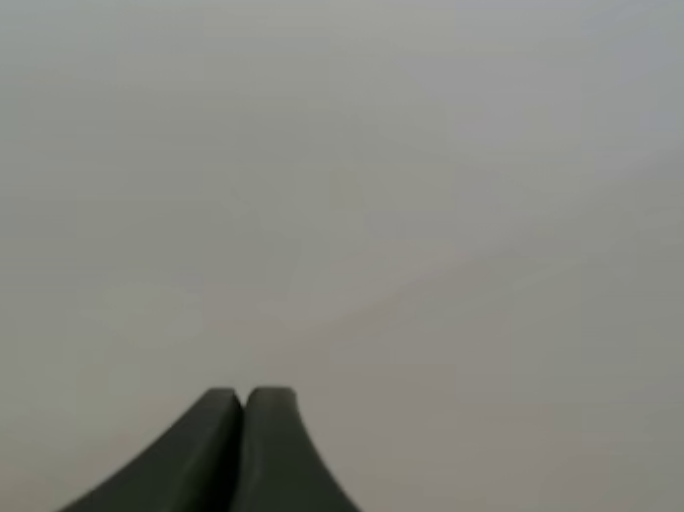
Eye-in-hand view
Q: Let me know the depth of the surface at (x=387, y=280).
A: about 41.3 centimetres
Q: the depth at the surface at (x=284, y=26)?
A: about 35.3 centimetres
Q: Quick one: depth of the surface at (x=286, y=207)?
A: about 39.8 centimetres
